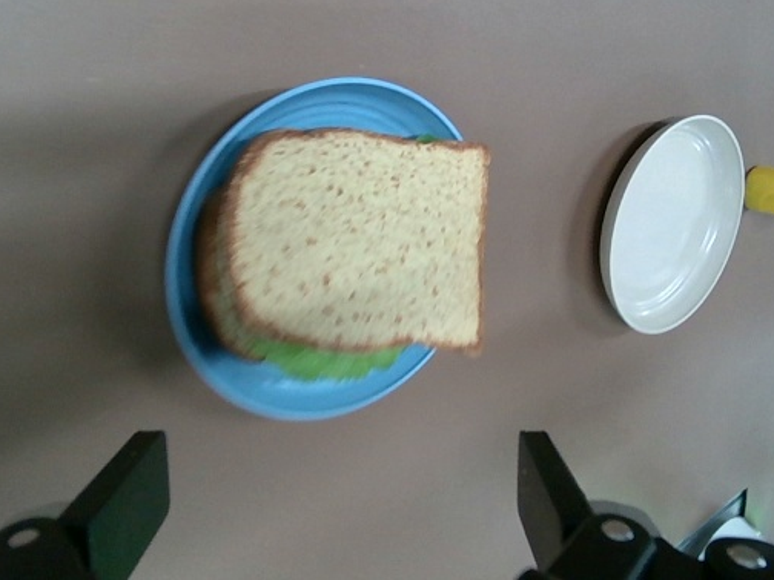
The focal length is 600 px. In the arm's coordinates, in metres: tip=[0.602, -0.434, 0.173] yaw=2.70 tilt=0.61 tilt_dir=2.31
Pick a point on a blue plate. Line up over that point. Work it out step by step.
Blue plate: pixel (189, 289)
Where the gripper would land: (183, 261)
Error right in the picture ≈ 0.002 m
Error up in the picture ≈ -0.017 m
Picture right, in the arm's axes = (cos(yaw), sin(yaw)) = (cos(2.70), sin(2.70)) = (-0.904, 0.427)
Picture up, in the arm's axes = (-sin(yaw), cos(yaw)) = (-0.427, -0.904)
Move = error right · picture right + error up · picture up = 0.002 · (-0.904, 0.427) + (-0.017) · (-0.427, -0.904) = (0.005, 0.016) m
Target = tip + move = (0.602, -0.434) + (0.005, 0.016) = (0.607, -0.418) m
Distance to move = √(0.005² + 0.016²) = 0.017 m
Lined up before moving (within 0.02 m)? 0.017 < 0.02, so yes
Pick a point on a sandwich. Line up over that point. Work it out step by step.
Sandwich: pixel (355, 243)
Where the gripper would land: (183, 261)
Error right in the picture ≈ 0.065 m
Error up in the picture ≈ 0.015 m
Picture right, in the arm's axes = (cos(yaw), sin(yaw)) = (cos(2.70), sin(2.70)) = (-0.904, 0.427)
Picture up, in the arm's axes = (-sin(yaw), cos(yaw)) = (-0.427, -0.904)
Move = error right · picture right + error up · picture up = 0.065 · (-0.904, 0.427) + 0.015 · (-0.427, -0.904) = (-0.065, 0.014) m
Target = tip + move = (0.602, -0.434) + (-0.065, 0.014) = (0.537, -0.420) m
Distance to move = √((-0.065)² + 0.014²) = 0.066 m
Lined up before moving (within 0.02 m)? 0.066 ≥ 0.02, so no
